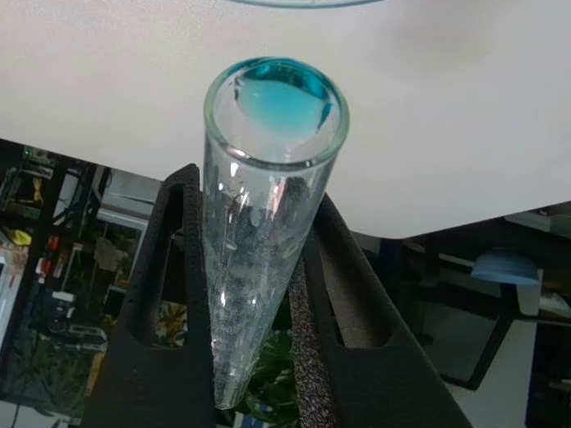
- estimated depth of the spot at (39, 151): 268 cm
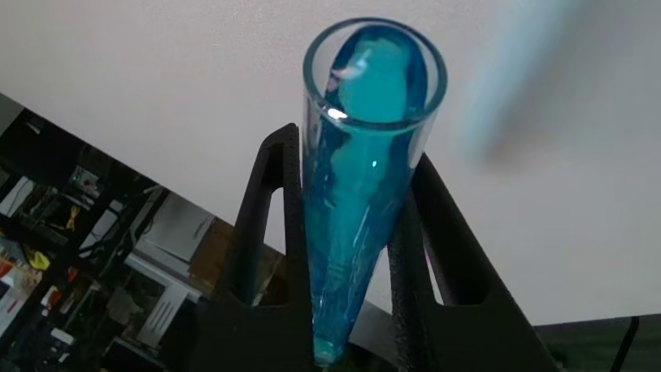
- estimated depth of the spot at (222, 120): 30 cm
